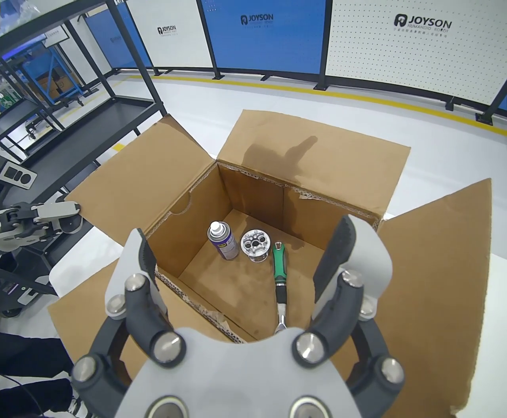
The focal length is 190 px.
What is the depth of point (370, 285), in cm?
7.5
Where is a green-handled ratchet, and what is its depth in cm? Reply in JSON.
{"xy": [279, 272], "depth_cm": 36.1}
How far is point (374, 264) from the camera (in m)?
0.07
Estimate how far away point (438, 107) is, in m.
1.57
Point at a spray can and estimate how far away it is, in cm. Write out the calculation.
Location: (222, 241)
Edge pixels: (213, 245), (233, 235)
Size in pixels = √((233 - 213)² + (245 - 235)²) = 22 px
True size ≈ 4.0 cm
Distance from the camera = focal length · true size / size in pixels = 190 · 4.0 / 22 = 34.5 cm
